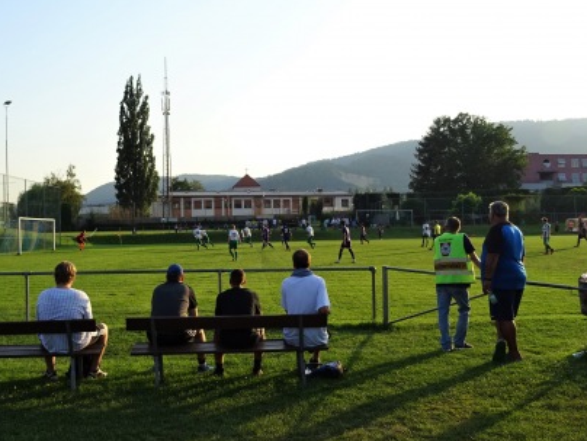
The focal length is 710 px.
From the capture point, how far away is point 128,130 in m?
76.4

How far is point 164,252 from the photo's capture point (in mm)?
40952

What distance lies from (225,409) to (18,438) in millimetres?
1873

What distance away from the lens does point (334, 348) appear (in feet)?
31.5

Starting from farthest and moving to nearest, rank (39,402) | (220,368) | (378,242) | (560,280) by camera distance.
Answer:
1. (378,242)
2. (560,280)
3. (220,368)
4. (39,402)

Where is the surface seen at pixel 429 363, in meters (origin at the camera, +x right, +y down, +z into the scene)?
(1.61, 1.69, 8.59)

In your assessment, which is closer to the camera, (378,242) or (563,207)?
(378,242)

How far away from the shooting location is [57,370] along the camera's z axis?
821 cm

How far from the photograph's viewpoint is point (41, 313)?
752cm

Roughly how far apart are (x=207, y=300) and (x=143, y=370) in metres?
7.17

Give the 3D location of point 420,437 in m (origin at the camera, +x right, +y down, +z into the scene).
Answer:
(1.03, 1.76, 5.88)

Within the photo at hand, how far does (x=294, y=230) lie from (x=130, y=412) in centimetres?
6644

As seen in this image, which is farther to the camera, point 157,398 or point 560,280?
point 560,280

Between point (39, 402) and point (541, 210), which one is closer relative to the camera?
point (39, 402)

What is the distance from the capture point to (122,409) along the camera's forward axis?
6.58 m

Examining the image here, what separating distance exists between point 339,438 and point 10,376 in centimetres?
421

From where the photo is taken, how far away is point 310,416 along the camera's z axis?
639 cm

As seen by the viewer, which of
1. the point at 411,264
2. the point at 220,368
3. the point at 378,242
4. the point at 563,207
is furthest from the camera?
the point at 563,207

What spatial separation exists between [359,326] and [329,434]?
17.8ft

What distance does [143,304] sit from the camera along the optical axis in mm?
14746

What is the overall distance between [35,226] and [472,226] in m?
42.4

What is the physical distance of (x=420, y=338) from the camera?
10358 millimetres

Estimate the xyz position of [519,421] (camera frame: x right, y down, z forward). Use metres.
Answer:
(1.94, 1.73, 6.31)
